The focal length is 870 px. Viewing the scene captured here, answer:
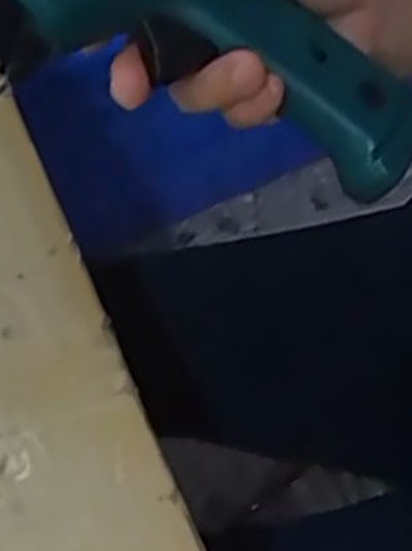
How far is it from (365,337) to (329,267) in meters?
0.05

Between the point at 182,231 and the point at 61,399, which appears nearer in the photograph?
the point at 61,399

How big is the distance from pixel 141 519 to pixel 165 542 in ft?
0.04

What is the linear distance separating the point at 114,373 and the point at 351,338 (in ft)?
0.92

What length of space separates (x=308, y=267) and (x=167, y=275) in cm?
9.6

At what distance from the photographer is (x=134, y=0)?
0.30 m

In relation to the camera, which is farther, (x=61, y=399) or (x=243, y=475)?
(x=243, y=475)

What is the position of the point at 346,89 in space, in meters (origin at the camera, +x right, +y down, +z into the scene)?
(0.051, -0.068, 0.330)

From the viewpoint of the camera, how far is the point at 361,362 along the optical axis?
0.59m

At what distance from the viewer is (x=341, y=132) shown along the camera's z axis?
33.0 centimetres

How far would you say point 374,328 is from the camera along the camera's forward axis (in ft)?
1.95

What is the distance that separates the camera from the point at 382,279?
597 millimetres

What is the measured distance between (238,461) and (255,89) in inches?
12.86

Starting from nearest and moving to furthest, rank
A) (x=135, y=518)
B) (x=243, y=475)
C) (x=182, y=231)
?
(x=135, y=518)
(x=243, y=475)
(x=182, y=231)

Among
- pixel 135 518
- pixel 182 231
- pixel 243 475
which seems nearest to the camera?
pixel 135 518

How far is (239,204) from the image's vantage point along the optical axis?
1290 millimetres

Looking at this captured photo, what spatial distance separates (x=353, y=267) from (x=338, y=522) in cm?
16.9

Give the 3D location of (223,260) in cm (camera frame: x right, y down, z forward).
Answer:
(1.2, -1.0, 60.9)

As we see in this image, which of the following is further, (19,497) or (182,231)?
(182,231)

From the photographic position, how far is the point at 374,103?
333mm

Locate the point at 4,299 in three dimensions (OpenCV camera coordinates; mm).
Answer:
(-85, 10, 363)

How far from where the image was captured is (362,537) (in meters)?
0.56

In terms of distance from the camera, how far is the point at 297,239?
0.61 metres
